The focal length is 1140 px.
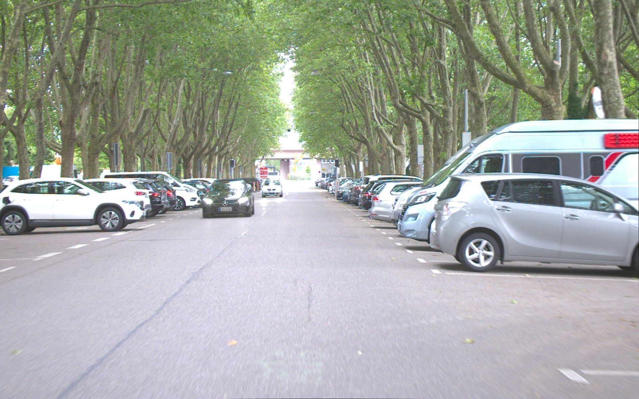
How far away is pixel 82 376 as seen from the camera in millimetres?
8752

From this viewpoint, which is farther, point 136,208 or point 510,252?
point 136,208

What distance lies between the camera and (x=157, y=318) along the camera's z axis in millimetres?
12263

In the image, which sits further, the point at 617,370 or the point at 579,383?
the point at 617,370

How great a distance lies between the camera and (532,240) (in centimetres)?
1812

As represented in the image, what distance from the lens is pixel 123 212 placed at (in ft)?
107

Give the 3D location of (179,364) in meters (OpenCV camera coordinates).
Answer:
(-1.15, 1.40, 9.49)

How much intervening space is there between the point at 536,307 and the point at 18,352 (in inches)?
251

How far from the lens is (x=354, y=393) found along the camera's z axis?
322 inches

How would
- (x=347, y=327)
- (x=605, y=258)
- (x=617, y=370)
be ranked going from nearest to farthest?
(x=617, y=370) < (x=347, y=327) < (x=605, y=258)

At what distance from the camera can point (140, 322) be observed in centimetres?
1211

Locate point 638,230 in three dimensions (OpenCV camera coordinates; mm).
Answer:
(5075, 556, 18019)

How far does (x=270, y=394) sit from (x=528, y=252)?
35.1 feet

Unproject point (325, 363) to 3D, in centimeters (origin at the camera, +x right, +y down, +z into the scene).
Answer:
(7, 138, 945)

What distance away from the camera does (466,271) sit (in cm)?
1838

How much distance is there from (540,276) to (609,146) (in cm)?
571

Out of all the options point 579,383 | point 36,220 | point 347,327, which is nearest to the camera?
point 579,383

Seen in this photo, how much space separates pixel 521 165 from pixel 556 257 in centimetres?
502

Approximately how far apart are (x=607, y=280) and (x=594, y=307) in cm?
391

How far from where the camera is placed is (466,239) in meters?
18.1

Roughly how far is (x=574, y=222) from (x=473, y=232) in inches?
62.8

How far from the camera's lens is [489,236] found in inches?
713

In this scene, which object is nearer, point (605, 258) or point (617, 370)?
point (617, 370)
